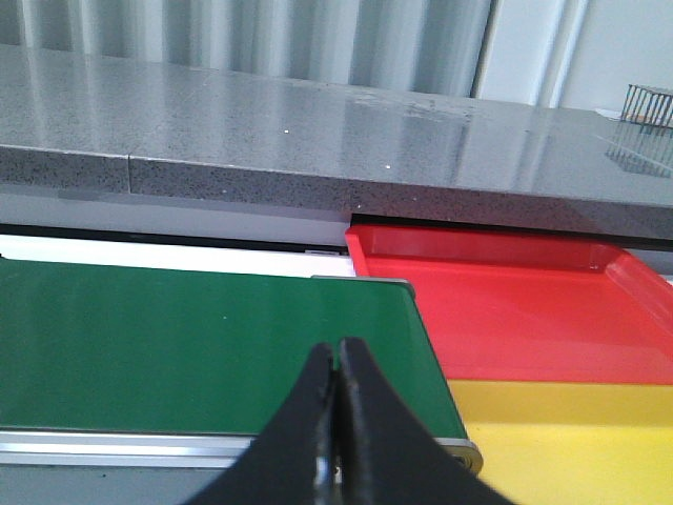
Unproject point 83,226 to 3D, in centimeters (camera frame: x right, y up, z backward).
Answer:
(-26.1, 1.4, -54.4)

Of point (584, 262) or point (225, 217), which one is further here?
point (584, 262)

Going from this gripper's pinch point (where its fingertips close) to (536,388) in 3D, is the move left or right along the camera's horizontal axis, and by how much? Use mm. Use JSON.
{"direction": "right", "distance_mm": 139}

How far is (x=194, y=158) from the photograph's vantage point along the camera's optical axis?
1.706ft

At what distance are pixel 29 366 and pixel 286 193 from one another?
0.300 m

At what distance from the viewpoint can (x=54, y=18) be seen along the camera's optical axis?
3.482ft

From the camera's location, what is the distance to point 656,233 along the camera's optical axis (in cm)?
57.5

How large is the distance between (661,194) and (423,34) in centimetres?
62.6

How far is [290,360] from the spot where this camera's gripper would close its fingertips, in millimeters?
187

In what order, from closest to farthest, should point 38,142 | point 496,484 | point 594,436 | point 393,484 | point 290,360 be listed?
point 393,484 → point 290,360 → point 496,484 → point 594,436 → point 38,142

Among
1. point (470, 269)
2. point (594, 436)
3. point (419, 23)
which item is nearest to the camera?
point (594, 436)

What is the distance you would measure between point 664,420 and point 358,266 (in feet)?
0.874

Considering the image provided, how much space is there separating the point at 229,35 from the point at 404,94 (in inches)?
15.01

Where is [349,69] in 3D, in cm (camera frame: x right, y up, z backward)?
(3.4, 35.7, -108.9)

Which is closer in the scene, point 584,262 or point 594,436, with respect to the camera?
point 594,436

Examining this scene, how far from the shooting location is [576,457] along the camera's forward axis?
34.6cm

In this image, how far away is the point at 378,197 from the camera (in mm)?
534

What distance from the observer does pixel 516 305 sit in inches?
20.24

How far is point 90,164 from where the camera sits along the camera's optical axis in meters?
0.499

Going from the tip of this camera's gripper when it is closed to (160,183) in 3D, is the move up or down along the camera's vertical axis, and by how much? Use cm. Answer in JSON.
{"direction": "up", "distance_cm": 8.8}

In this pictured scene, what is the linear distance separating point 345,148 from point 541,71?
67.3 cm

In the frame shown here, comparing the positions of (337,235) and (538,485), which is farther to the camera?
(337,235)

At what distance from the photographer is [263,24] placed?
106.2 cm

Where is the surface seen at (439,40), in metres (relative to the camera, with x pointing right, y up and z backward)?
(0.217, 0.411, -1.074)

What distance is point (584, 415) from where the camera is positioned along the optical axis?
14.73 inches

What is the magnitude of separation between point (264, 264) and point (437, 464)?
47.7cm

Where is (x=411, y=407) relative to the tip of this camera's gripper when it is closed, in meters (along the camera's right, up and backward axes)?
(0.038, -0.057, -0.158)
